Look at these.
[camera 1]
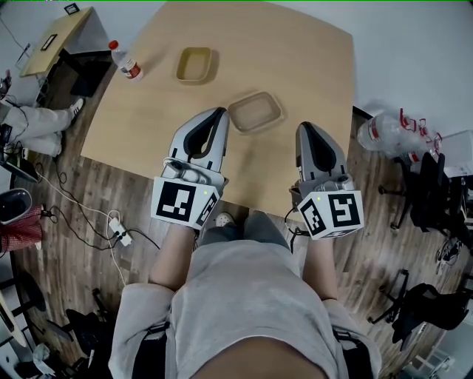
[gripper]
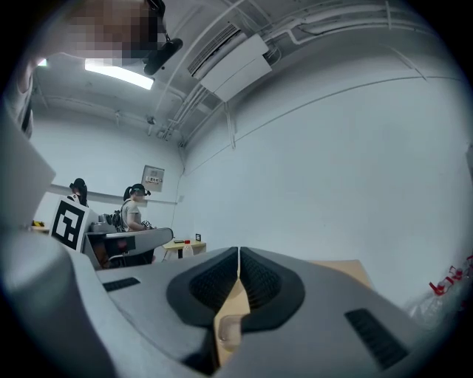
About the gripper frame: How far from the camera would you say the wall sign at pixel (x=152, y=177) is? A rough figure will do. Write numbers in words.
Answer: two hundred nineteen centimetres
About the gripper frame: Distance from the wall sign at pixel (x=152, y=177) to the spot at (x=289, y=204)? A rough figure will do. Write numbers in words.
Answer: two hundred seventy-seven centimetres
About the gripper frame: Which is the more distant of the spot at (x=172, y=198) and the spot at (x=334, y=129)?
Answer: the spot at (x=172, y=198)
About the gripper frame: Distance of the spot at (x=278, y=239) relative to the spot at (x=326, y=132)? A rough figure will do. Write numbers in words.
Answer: one hundred four centimetres
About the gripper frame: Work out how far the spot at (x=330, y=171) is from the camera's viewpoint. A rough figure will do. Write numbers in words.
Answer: seventy-one centimetres
